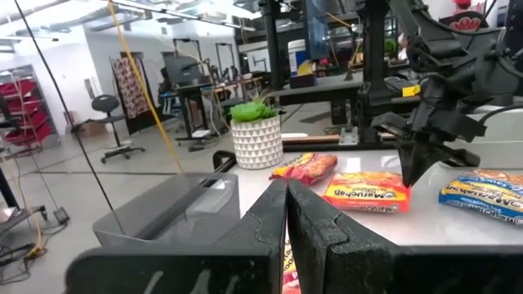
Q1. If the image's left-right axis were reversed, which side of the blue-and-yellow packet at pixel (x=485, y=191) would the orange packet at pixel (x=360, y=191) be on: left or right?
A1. right

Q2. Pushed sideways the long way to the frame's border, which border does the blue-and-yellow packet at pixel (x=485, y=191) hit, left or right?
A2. left

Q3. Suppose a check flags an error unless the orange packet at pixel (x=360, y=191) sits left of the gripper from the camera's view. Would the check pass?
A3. no

